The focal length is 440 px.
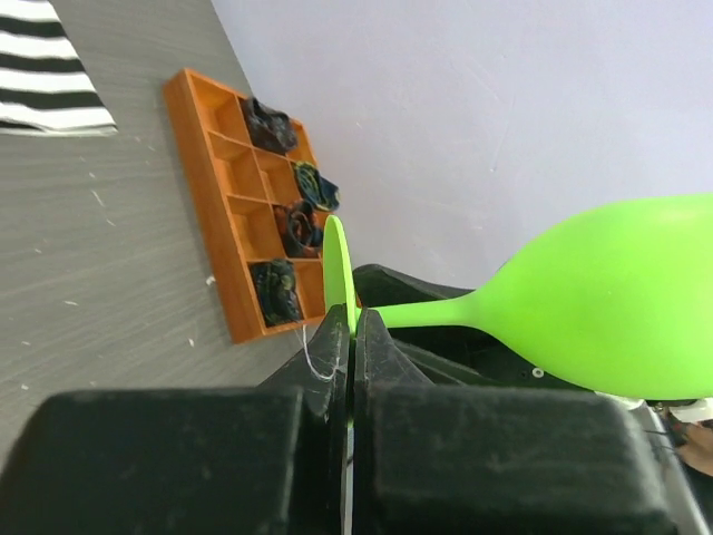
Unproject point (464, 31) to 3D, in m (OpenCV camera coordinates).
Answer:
(0.164, -0.362, 0.660)

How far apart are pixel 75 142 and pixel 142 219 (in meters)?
0.094

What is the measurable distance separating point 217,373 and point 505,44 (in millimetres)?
608

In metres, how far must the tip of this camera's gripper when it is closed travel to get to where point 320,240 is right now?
0.493

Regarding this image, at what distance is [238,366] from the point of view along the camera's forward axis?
505 millimetres

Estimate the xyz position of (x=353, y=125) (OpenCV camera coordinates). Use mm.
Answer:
(-5, -251, 761)

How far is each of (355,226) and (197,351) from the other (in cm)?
42.0

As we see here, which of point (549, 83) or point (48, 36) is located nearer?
point (48, 36)

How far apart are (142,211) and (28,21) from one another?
0.202 meters

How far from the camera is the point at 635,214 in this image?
0.154 meters

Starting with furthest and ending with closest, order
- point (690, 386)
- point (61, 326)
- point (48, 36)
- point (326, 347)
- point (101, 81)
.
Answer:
point (101, 81) → point (48, 36) → point (61, 326) → point (690, 386) → point (326, 347)

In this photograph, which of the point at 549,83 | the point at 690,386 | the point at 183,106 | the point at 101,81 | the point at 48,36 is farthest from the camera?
the point at 549,83

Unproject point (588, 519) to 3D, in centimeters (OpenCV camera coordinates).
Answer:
(1.6, 1.7, 2.9)

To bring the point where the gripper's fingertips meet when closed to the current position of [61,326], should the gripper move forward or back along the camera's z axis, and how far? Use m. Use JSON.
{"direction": "forward", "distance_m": 0.206}

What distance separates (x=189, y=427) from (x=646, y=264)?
6.06 inches

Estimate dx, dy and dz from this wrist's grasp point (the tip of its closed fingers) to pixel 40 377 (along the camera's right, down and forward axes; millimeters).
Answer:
(-239, 65, 180)

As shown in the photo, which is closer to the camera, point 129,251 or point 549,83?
point 129,251

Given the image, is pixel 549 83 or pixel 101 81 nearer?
pixel 101 81

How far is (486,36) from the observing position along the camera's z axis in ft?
2.132

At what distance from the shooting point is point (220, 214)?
0.514 m

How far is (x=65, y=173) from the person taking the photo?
1.328 ft

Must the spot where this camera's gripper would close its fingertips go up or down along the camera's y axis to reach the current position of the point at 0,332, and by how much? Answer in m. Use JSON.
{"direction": "down", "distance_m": 0.030}

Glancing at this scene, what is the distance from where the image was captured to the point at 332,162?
79.2 centimetres

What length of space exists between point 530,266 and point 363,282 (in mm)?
77

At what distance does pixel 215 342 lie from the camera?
1.604ft

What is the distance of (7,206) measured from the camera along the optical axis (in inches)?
13.84

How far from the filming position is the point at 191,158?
0.536m
